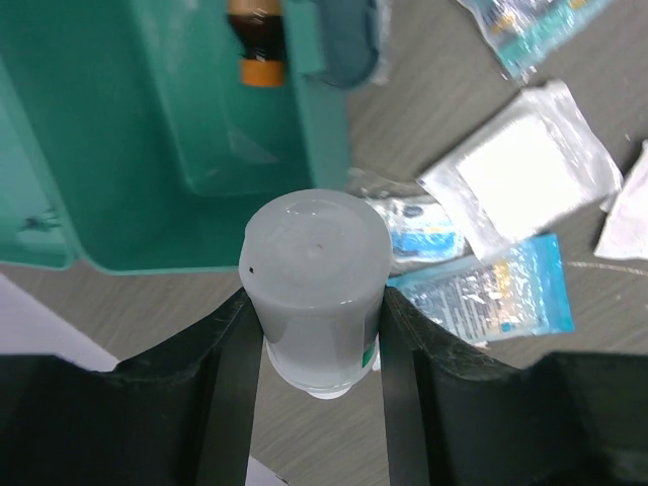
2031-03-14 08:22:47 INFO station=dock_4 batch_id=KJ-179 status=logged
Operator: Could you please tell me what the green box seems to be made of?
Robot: It seems to be made of plastic.
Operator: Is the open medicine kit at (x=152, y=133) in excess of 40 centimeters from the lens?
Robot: No.
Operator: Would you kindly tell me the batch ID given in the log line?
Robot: The batch ID is KJ-179.
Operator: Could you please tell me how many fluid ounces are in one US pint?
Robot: 16 US fluid ounces.
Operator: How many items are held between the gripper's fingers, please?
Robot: Just one.
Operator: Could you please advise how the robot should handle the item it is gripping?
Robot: Hold it steadily with gentle, even pressure so that it doesn't slip or get squashed.
